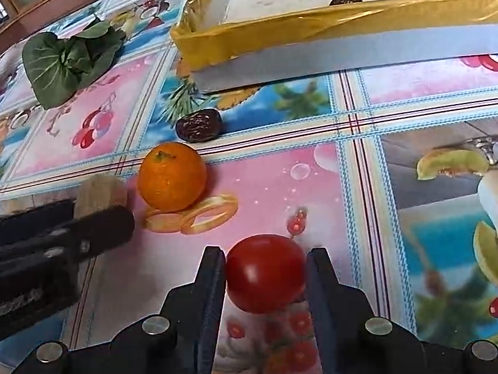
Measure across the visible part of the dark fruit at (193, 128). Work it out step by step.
Physical span ≈ 2.8 cm
Opposite edges: (176, 134), (222, 119)
Span in the image = √((222 − 176)² + (134 − 119)²) = 48 px
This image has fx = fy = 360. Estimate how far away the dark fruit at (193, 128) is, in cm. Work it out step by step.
Distance from the camera = focal length × physical span ÷ span in the image = 360 × 2.8 ÷ 48 = 21.0 cm
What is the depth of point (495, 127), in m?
0.154
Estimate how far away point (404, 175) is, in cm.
15.5
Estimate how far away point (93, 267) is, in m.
0.171
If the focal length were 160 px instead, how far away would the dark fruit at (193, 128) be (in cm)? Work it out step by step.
Distance from the camera = focal length × physical span ÷ span in the image = 160 × 2.8 ÷ 48 = 9.3 cm
